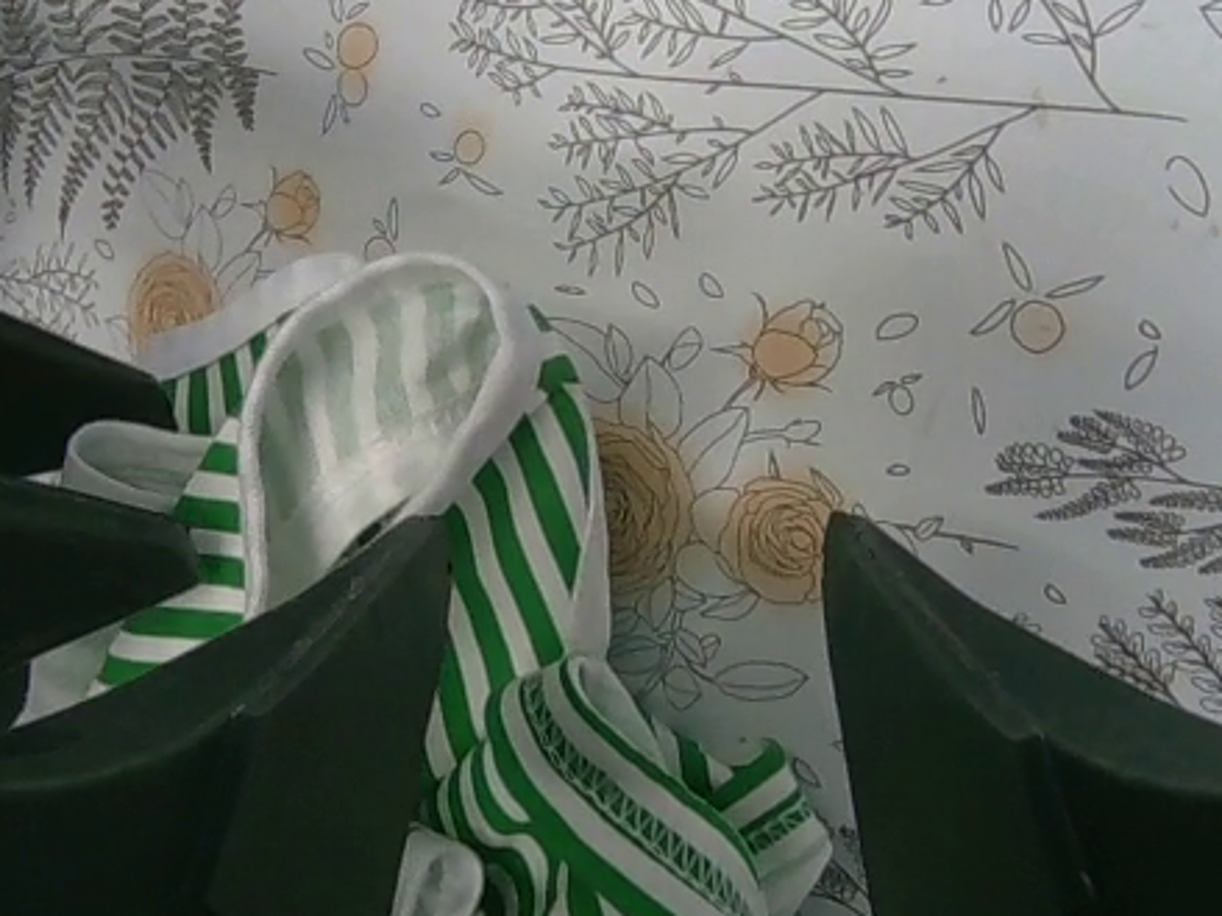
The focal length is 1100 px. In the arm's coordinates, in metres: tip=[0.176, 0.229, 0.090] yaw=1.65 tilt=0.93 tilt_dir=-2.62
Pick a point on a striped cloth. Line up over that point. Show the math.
Striped cloth: pixel (647, 864)
Going straight down, the gripper lands at: (833, 477)
Gap right in the image ≈ -0.007 m
Gap up in the image ≈ -0.054 m
Image right, in the arm's axes = (cos(yaw), sin(yaw)) = (cos(1.65), sin(1.65)) = (-0.079, 0.997)
Image up, in the arm's axes = (-sin(yaw), cos(yaw)) = (-0.997, -0.079)
Move = gap right · image right + gap up · image up = -0.007 · (-0.079, 0.997) + (-0.054) · (-0.997, -0.079) = (0.054, -0.003) m
Target = tip + move = (0.176, 0.229) + (0.054, -0.003) = (0.230, 0.226) m
Distance to move = √(0.054² + (-0.003)²) = 0.054 m
Lined up before the move (within 0.02 m)? 0.054 ≥ 0.02, so no
